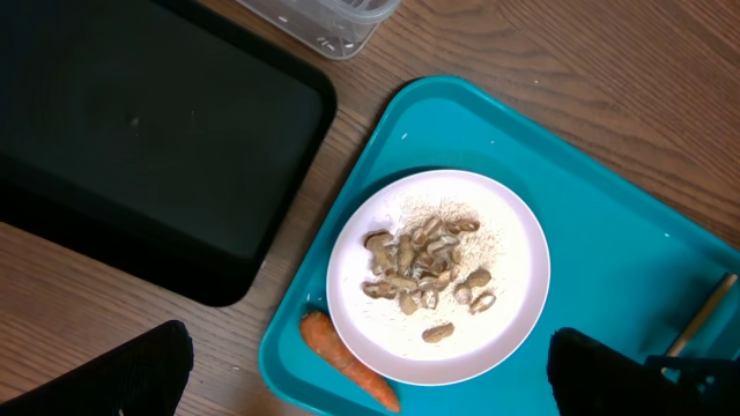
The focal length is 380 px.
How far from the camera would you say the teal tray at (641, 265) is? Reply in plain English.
The camera is separated from the teal tray at (641, 265) by 34.5 centimetres.
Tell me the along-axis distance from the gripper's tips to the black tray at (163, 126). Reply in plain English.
The black tray at (163, 126) lies ahead of the gripper tips, along the gripper axis, by 20.8 centimetres.
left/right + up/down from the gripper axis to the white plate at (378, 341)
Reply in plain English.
The alignment correction needed for the white plate at (378, 341) in the end effector's frame is 0.7 centimetres right and 17.3 centimetres down.
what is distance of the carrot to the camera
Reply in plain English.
The carrot is at a depth of 29.5 centimetres.
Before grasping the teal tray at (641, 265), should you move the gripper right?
Yes.
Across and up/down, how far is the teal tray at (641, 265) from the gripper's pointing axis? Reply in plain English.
To line the gripper up with the teal tray at (641, 265) in its own frame, it should move 25.0 centimetres right and 12.6 centimetres down.
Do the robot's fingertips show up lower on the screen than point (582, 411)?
No.
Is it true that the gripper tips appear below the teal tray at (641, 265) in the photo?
Yes.
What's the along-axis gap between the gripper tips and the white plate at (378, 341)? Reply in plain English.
For the fingertips to be even with the white plate, the arm must advance 17.0 centimetres.
